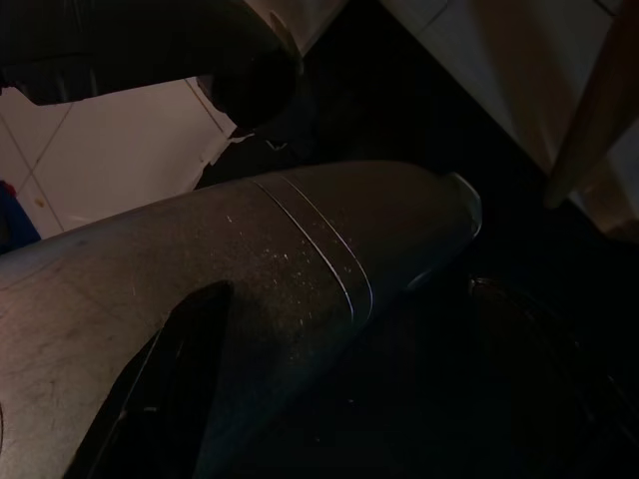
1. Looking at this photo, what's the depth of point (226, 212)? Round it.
Roughly 14 cm from the viewpoint.
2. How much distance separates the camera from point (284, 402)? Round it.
13 cm or so.
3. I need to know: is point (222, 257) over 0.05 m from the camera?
yes
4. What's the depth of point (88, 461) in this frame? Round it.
It's 6 cm away.
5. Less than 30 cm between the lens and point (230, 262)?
yes
